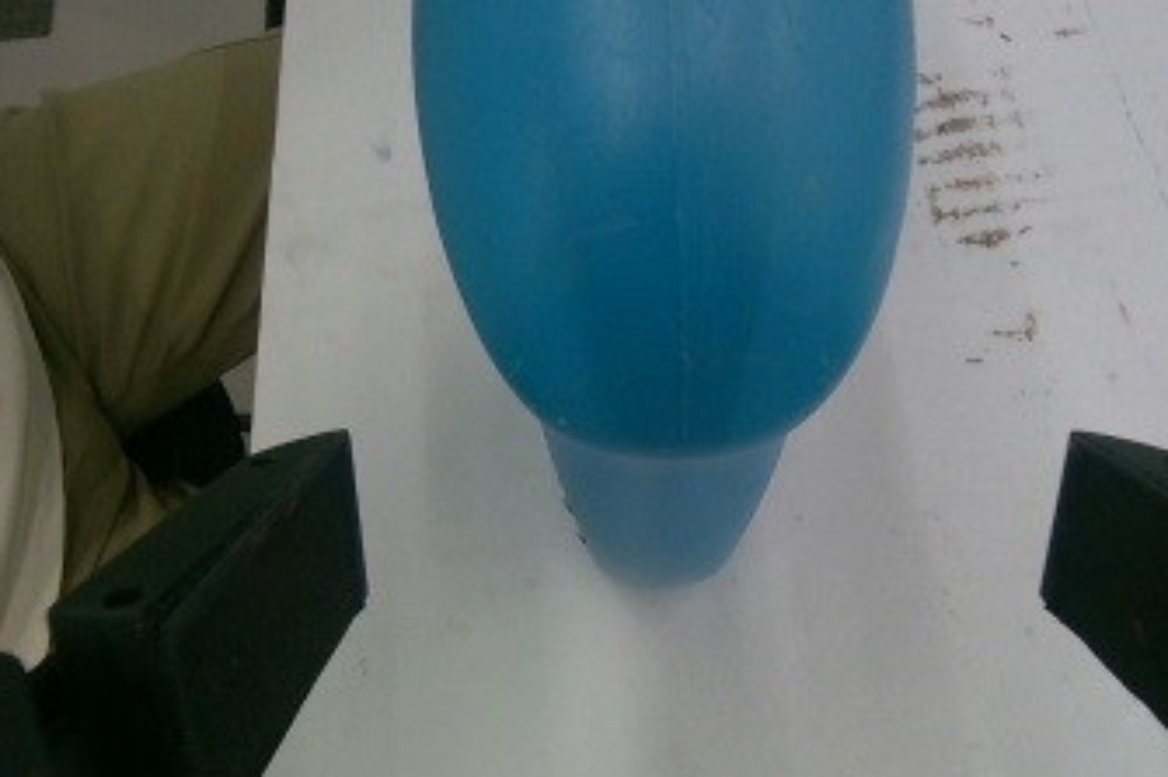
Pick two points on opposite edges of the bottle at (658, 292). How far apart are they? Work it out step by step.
Actual size ≈ 4.2 cm
Edge pixels: (461, 292), (880, 292)
Apparent size = 880 - 461 = 419 px
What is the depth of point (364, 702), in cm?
20.8
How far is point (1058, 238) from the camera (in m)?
0.246
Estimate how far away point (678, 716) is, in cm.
20.4
